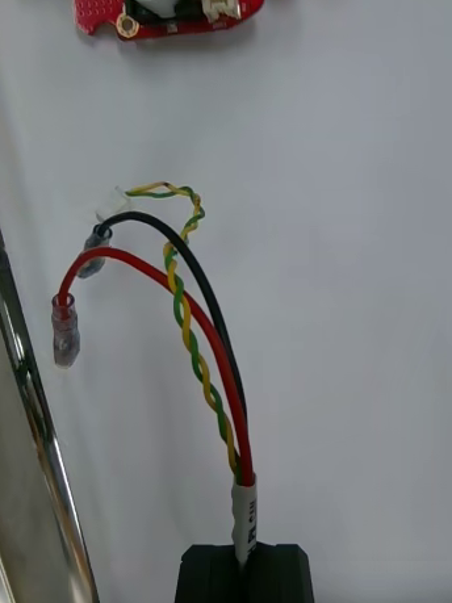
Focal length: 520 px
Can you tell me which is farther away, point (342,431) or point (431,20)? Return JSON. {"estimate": "point (342,431)"}
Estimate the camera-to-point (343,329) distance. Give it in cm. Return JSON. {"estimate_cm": 16.1}
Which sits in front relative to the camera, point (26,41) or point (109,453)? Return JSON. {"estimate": "point (26,41)"}
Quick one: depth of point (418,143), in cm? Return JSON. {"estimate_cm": 14.7}
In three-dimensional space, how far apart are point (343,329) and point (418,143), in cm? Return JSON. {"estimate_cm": 5.9}
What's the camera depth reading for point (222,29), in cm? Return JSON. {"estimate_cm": 14.1}
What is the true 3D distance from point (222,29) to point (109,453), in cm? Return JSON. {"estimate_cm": 13.5}
